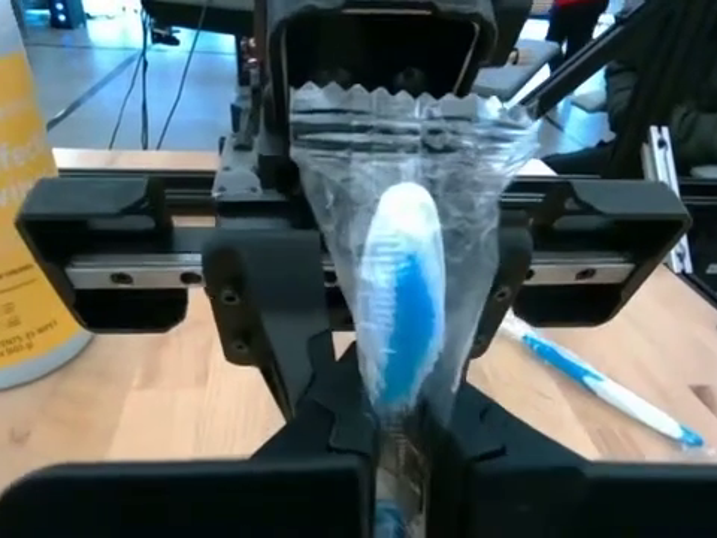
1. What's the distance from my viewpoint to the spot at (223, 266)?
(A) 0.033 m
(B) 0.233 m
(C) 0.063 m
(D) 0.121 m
(D) 0.121 m
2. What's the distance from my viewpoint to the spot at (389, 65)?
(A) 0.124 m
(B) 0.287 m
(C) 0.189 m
(A) 0.124 m
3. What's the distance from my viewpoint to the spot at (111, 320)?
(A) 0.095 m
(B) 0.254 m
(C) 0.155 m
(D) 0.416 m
(C) 0.155 m
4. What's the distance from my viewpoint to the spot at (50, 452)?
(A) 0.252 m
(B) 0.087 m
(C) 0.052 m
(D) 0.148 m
(A) 0.252 m
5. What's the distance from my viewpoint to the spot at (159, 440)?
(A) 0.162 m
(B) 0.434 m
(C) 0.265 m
(C) 0.265 m
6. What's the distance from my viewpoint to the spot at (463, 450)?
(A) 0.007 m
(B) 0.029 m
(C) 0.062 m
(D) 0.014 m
(C) 0.062 m
